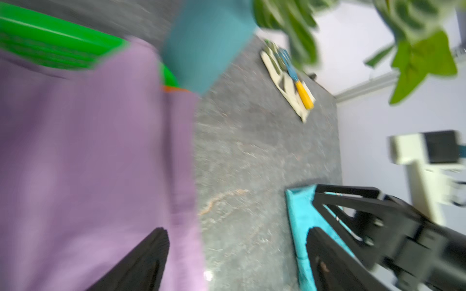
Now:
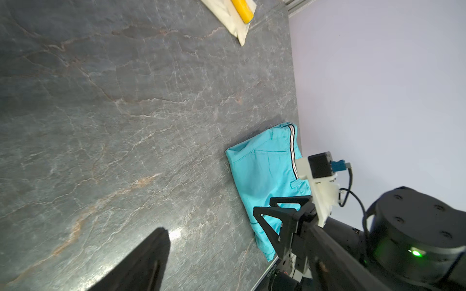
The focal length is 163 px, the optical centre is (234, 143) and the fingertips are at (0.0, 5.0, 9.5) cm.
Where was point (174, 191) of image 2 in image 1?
[253, 206]
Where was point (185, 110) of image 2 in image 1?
[267, 155]
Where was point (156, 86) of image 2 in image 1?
[256, 138]
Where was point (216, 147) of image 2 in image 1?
[280, 186]
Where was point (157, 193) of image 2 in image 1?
[245, 203]
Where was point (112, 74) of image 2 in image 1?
[240, 129]
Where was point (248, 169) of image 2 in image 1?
[301, 209]
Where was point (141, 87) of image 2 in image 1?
[249, 138]
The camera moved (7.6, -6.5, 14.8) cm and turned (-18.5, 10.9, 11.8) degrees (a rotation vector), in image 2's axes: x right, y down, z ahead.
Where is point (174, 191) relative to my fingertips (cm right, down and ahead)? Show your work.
Same point in image 1: (253, 206)
Lens distortion: small
Corrected for the turn = (253, 206) rotated by (18.5, -10.9, -11.8) degrees = (228, 149)
Disparity in x = 228 - 174 = 54 px
Pixels from centre = 228 - 234 = -6 px
Depth = (focal length * move right - pixels from centre * move ahead) / disparity = (163 * 7.6 - (-6) * 14.8) / 54 = (1238.8 - (-88.8)) / 54 = 1327.6 / 54 = 24.6 cm
Right of the camera: about -9.0 cm
Down from the camera: about 6.8 cm
Offset = (right, down, depth) - fingertips = (-9.0, 6.8, 24.6) - (0.0, 5.0, 9.5) = (-9.0, 1.8, 15.1) cm
If I closed now, would that point be between the fingertips? no
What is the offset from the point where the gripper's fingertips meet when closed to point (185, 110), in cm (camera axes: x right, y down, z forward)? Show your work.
Same point in image 1: (267, 155)
Lens distortion: small
Corrected for the turn = (267, 155) rotated by (18.5, -10.9, -11.8) degrees = (232, 98)
Disparity in x = 232 - 185 = 47 px
Pixels from centre = 232 - 234 = -2 px
Depth = (focal length * move right - pixels from centre * move ahead) / disparity = (163 * 7.6 - (-2) * 14.8) / 47 = (1238.8 - (-29.6)) / 47 = 1268.4 / 47 = 27.0 cm
Right of the camera: about -8.0 cm
Down from the camera: about -5.2 cm
Offset = (right, down, depth) - fingertips = (-8.0, -5.2, 27.0) - (0.0, 5.0, 9.5) = (-8.0, -10.2, 17.5) cm
If I closed now, would that point be between the fingertips? no
